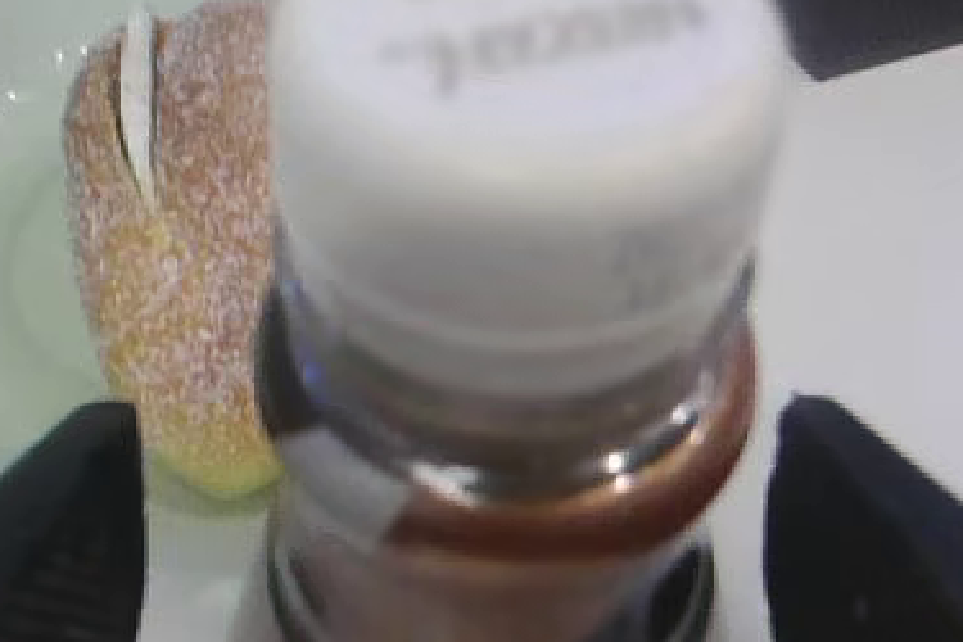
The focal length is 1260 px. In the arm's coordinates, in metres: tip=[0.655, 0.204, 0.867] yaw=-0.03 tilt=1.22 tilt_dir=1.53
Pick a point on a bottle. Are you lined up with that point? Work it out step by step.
Bottle: at (527, 80)
Going straight down, the gripper lands at: (454, 487)
Gap right in the image ≈ 0.000 m
Gap up in the image ≈ -0.016 m (as if seen from straight overhead; perspective puts the point's pixel above the landing spot)
Image right, in the arm's axes = (cos(yaw), sin(yaw)) = (cos(-0.03), sin(-0.03)) = (1.000, -0.030)
Image up, in the arm's axes = (-sin(yaw), cos(yaw)) = (0.030, 1.000)
Move = gap right · image right + gap up · image up = 0.000 · (1.000, -0.030) + (-0.016) · (0.030, 1.000) = (0.000, -0.016) m
New position = tip + move = (0.655, 0.204) + (0.000, -0.016) = (0.655, 0.188) m
Distance to move = √(0.000² + (-0.016)²) = 0.016 m
Lined up (within 0.02 m)? 0.016 < 0.02, so yes
